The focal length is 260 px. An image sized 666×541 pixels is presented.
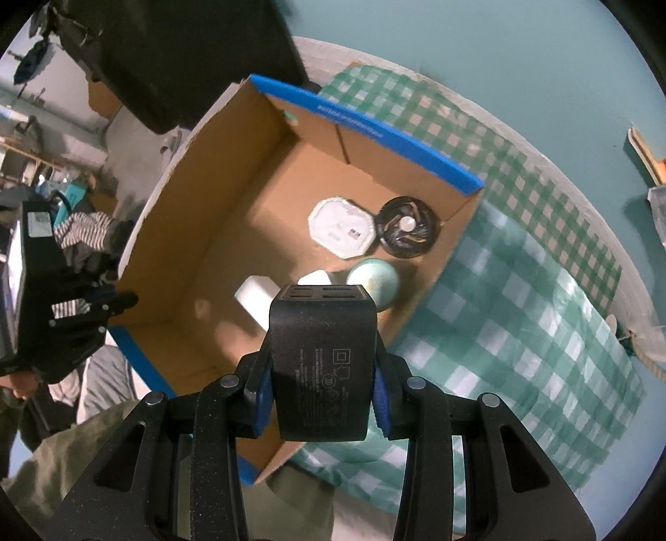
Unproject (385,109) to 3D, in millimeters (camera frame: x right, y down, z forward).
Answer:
(182, -459, 619)

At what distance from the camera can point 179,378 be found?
0.23m

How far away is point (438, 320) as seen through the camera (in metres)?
0.25

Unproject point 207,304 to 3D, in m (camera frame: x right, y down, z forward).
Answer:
(-0.145, 0.044, 0.300)

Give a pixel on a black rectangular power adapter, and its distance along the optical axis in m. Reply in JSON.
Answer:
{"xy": [323, 362], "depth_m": 0.089}

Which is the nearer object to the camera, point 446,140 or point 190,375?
point 190,375

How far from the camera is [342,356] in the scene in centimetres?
8.9

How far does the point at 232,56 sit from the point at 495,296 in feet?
2.92

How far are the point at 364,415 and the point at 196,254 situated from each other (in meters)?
0.28

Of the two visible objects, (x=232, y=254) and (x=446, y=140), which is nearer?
(x=232, y=254)

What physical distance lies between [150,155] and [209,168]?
157.3 centimetres

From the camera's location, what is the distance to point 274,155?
0.966 feet

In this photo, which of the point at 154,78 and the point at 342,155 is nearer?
the point at 342,155

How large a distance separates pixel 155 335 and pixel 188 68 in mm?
696

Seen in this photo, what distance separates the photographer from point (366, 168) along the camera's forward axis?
25.5 centimetres

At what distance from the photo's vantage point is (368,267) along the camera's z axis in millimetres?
201

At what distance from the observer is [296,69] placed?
2.633ft

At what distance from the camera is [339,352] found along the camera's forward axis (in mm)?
89
